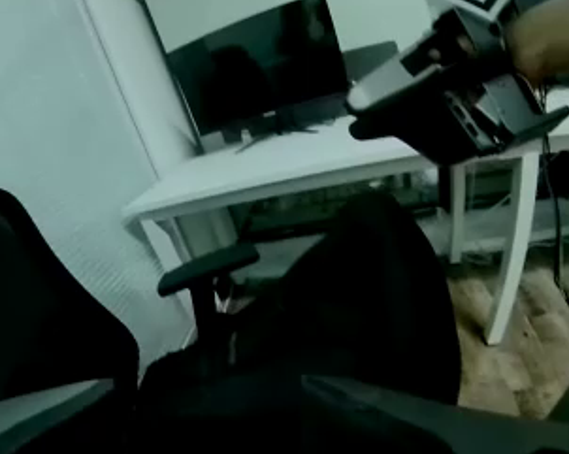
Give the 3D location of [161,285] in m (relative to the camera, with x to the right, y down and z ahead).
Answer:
(-0.289, 0.140, 0.625)

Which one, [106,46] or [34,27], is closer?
[34,27]

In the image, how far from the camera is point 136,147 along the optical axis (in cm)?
110.0

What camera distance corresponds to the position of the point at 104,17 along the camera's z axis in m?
0.956

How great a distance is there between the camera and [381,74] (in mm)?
233

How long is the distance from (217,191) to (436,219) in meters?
1.525

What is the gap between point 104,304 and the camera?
2.613ft

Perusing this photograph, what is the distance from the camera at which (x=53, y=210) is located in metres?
0.665

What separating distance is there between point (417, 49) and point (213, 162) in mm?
1028

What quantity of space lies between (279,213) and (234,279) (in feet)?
2.265

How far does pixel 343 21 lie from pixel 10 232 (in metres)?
1.564

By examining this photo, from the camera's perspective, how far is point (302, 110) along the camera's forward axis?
1.278 metres

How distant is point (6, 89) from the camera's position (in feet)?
1.741

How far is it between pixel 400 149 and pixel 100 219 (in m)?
0.941

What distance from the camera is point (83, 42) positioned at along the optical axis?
84.8cm

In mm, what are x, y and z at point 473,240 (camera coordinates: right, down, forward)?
(1060, 62, 1534)

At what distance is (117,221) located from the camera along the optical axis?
0.928 meters

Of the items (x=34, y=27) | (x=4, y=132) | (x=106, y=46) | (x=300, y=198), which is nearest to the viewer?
(x=4, y=132)

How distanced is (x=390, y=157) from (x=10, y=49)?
1.141 m

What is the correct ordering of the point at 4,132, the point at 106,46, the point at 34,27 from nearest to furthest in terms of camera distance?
the point at 4,132
the point at 34,27
the point at 106,46

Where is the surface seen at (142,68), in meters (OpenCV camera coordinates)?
(-0.658, -0.800, 1.193)

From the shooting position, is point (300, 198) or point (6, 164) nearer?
point (6, 164)
